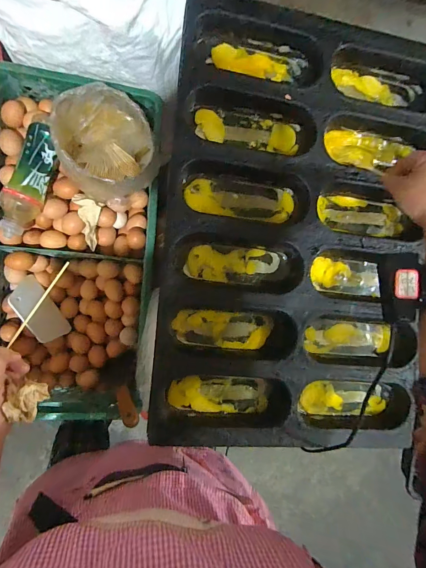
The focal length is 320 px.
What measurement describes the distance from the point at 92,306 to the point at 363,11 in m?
0.735

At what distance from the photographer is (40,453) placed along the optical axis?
107.1 cm

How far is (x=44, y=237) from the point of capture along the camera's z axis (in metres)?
0.638

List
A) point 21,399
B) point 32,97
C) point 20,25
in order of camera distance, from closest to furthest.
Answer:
point 21,399
point 20,25
point 32,97

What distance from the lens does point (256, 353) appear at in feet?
1.527

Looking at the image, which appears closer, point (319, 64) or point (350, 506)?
point (319, 64)

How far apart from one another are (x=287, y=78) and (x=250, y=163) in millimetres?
148

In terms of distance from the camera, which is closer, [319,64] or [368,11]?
[319,64]

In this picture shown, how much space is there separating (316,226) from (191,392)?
0.291m

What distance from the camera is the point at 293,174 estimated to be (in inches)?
18.39

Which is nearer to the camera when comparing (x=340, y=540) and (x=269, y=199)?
(x=269, y=199)

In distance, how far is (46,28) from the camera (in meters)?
0.529

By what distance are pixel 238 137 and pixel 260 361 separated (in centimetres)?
32.6

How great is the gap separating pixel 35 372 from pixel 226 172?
0.600 metres

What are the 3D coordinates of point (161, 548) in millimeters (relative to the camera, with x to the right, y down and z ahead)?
(-39, 200, 225)

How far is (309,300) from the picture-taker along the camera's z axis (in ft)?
1.484

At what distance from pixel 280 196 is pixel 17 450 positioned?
117.5cm

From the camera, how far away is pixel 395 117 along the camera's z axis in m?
0.501

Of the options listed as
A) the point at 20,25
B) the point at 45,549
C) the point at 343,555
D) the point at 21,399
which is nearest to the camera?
the point at 45,549

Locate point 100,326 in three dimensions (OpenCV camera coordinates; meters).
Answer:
(-0.262, 0.101, 0.714)

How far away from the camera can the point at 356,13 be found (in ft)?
1.829

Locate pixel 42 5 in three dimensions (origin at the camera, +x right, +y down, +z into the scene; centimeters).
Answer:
(-26.1, -42.0, 49.6)

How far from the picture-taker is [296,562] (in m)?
0.242
